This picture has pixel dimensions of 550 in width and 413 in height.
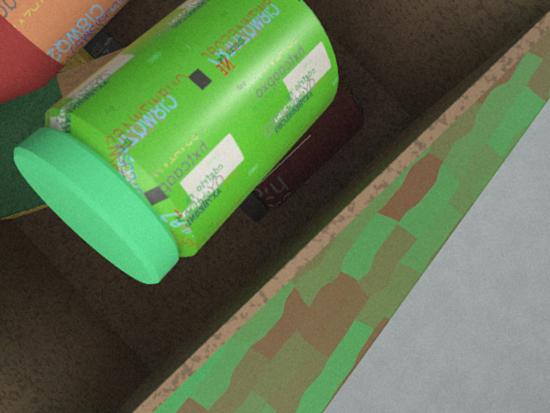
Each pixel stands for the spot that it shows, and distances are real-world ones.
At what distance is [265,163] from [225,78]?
0.039 m

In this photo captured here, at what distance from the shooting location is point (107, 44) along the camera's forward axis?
1.262ft

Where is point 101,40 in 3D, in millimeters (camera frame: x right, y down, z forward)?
(-132, -126, 385)

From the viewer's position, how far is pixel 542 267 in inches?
49.23

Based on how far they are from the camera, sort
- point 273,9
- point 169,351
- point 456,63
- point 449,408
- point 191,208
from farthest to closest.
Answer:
point 449,408
point 169,351
point 456,63
point 273,9
point 191,208

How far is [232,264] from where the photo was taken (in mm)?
404

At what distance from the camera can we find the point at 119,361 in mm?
365

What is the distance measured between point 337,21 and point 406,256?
0.191m

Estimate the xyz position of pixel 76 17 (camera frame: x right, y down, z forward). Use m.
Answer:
(-0.099, -0.094, 0.253)

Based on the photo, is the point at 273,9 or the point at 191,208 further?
the point at 273,9

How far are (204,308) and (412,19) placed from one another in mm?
257

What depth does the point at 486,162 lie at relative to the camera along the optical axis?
412mm

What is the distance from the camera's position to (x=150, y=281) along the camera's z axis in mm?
196

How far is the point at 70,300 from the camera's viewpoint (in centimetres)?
37.8

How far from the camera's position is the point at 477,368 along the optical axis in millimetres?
1236

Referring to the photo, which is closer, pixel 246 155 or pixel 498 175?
pixel 246 155

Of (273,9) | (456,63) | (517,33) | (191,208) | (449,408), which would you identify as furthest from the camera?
(449,408)

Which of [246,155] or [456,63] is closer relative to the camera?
[246,155]

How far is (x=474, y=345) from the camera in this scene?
1240mm

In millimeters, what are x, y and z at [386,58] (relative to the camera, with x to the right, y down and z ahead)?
(80, -107, 365)

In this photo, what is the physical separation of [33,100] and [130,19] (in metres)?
0.149

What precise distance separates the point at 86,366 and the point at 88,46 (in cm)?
23.2

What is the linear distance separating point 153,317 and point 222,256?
2.84 inches
